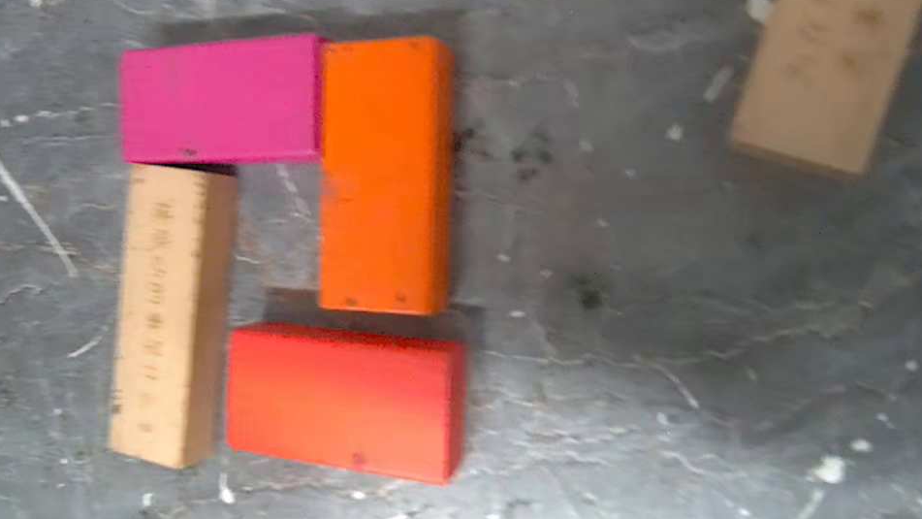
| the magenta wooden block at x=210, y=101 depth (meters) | 0.17 |
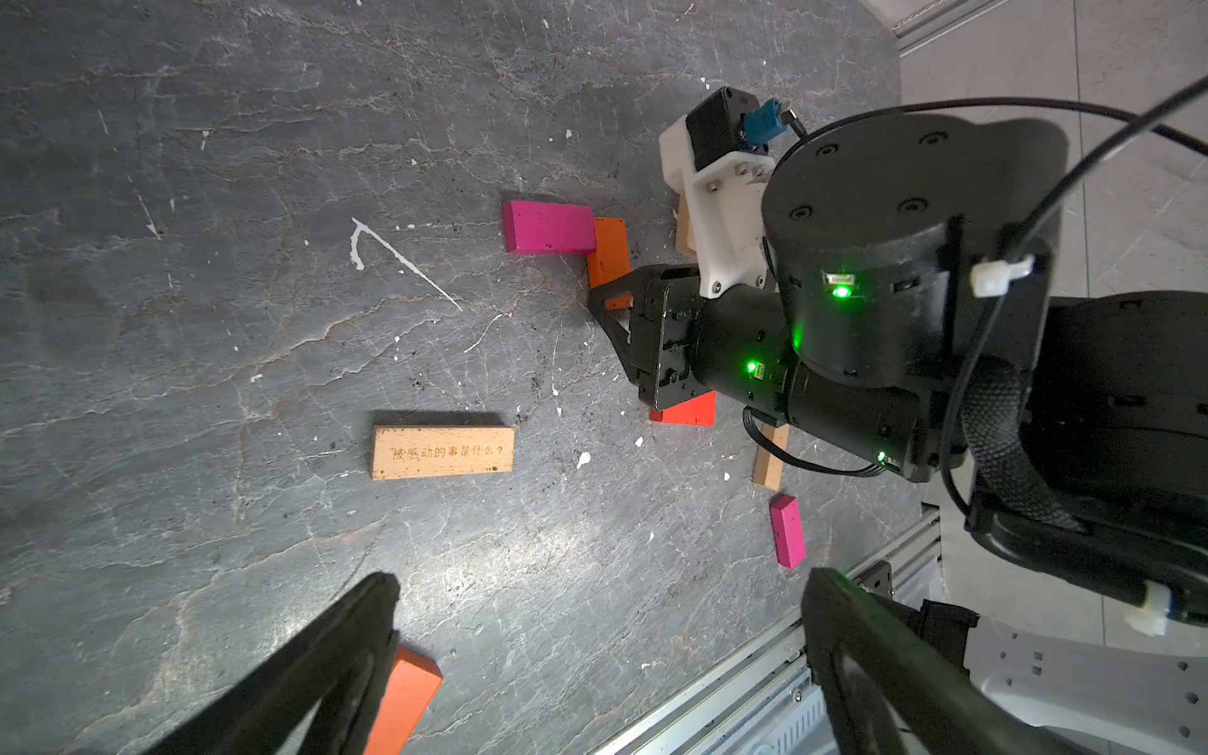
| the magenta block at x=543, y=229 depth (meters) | 0.27 |
